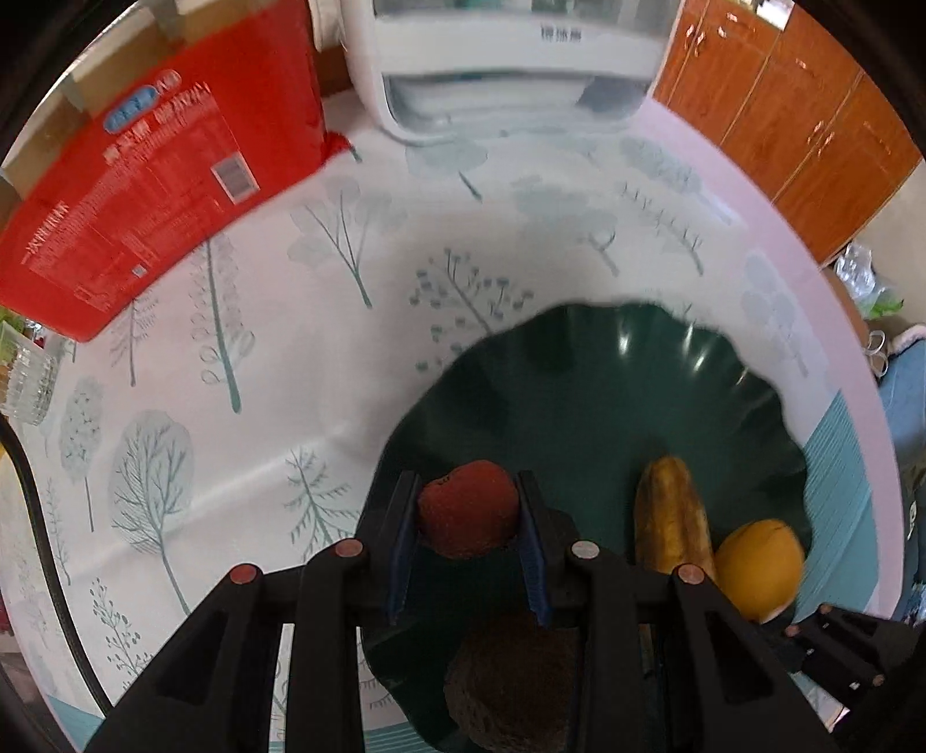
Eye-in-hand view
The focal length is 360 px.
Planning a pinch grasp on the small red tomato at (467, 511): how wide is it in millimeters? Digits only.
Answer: 31
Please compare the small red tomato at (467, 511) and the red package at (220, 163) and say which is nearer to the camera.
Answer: small red tomato
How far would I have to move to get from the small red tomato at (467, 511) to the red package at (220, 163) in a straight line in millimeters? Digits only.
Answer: 243
